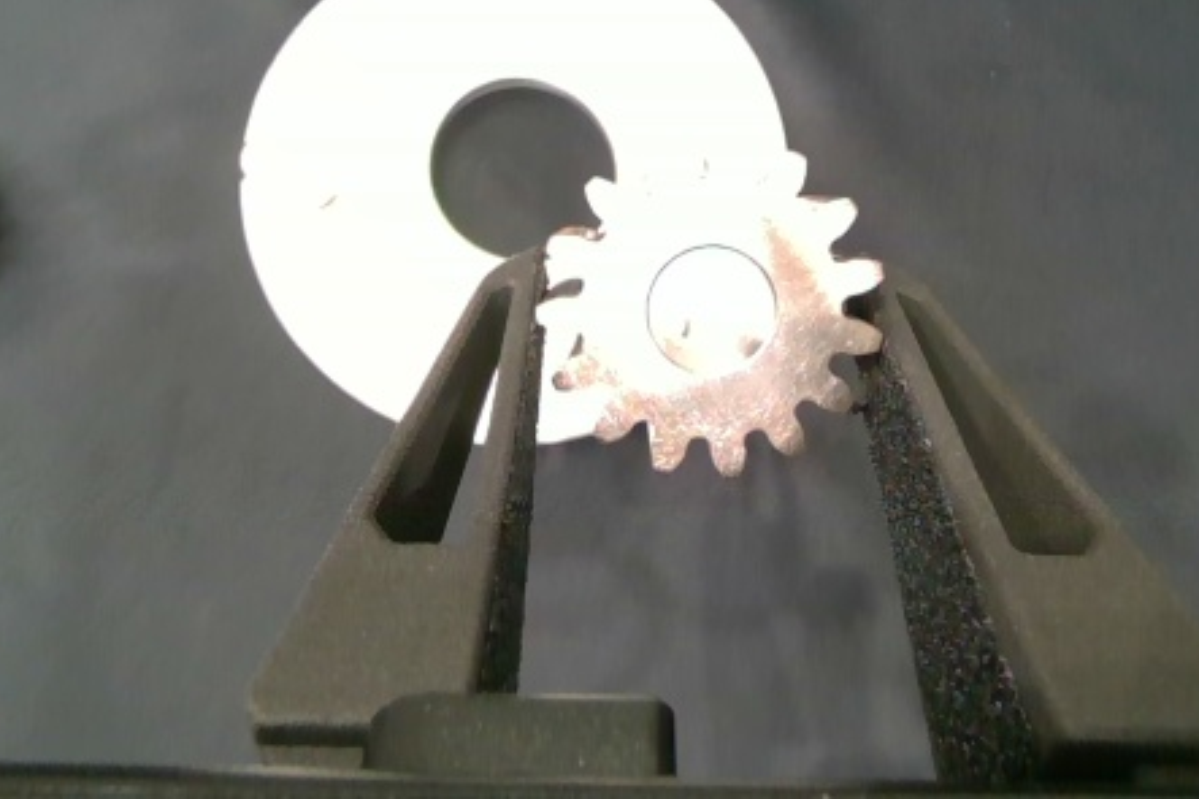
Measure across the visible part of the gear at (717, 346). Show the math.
True size ≈ 3.6 cm
Edge pixels: (694, 182), (735, 472)
Size in pixels = √((735 - 694)² + (472 - 182)²) = 293 px
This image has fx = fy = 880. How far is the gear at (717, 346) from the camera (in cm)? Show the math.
Depth = focal length · true size / size in pixels = 880 · 3.6 / 293 = 10.8 cm
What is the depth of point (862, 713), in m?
0.219
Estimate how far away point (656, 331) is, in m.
0.110
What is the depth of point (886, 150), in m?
0.242
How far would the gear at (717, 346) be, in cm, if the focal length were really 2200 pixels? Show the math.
Depth = focal length · true size / size in pixels = 2200 · 3.6 / 293 = 27.0 cm
